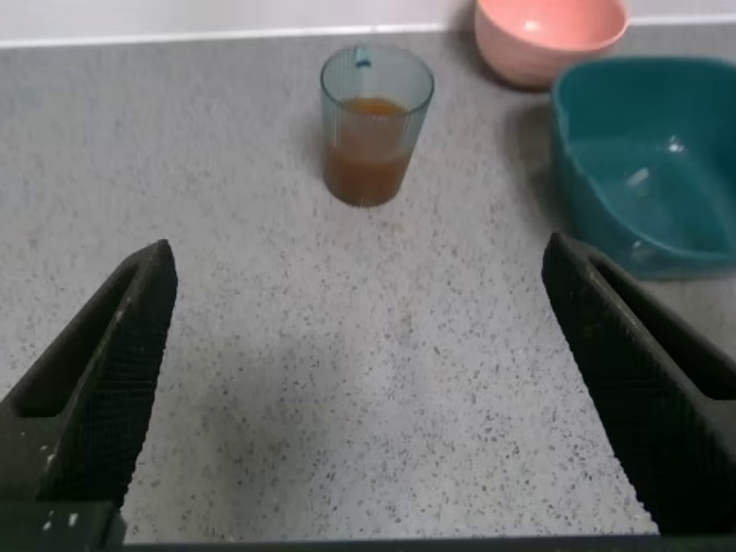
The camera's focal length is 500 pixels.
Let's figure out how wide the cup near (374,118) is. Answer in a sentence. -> The real width of the cup near (374,118) is roughly 7.5 cm.
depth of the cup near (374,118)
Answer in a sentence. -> From where the picture was taken, the cup near (374,118) is about 34.8 cm away.
